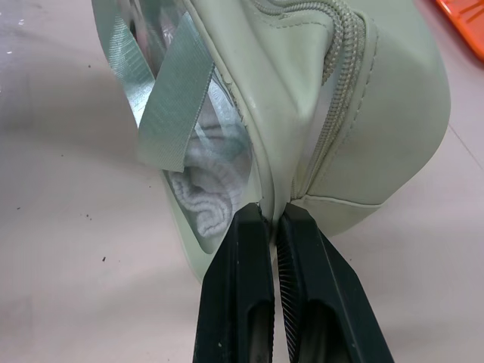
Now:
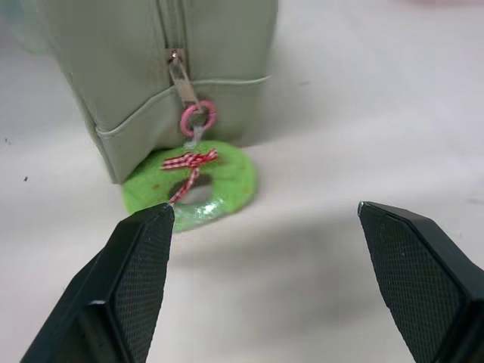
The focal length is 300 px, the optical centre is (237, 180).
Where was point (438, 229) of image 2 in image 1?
on the gripper
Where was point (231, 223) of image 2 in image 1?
hidden
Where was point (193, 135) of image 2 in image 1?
moved
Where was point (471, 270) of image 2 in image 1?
on the gripper
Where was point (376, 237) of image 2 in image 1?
on the gripper
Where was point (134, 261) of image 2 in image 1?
on the gripper
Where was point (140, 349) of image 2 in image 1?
on the gripper
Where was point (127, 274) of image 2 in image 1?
on the gripper
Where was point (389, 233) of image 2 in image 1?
on the gripper
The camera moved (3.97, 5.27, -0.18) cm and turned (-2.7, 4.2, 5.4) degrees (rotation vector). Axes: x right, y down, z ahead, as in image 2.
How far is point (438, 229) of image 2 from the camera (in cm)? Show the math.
Match in image 1: it moves with the camera, so can't triangulate
Depth by eye ≈ 7.4 cm
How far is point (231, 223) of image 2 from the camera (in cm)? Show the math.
Match in image 1: hidden, so can't triangulate
Depth by eye ≈ 19.0 cm
